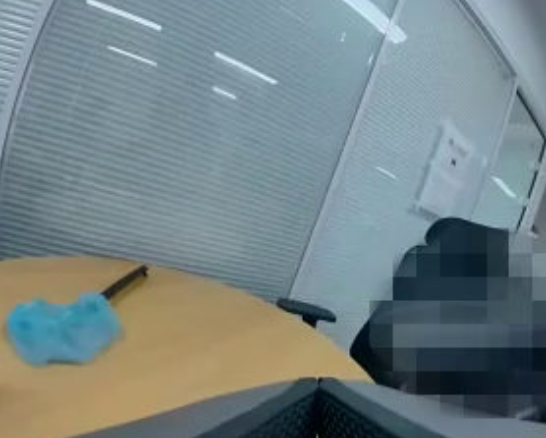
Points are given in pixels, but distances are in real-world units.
### How far would I have to move to get from the point at 470,219 to the point at 130,376 in a straight line?
about 196.1 cm

### How far would I have to move to get from the point at 114,6 to the point at 246,285 in a straight line?
about 103.5 cm

### How far would I have to move to get from the point at 65,46 to the point at 77,230 in a straight line?
about 54.4 cm

### For my depth test, please say which of the point at 472,423 and the point at 114,6 is the farther object.
the point at 114,6

### Which has the larger depth value, the point at 130,376 or the point at 470,219?
the point at 470,219

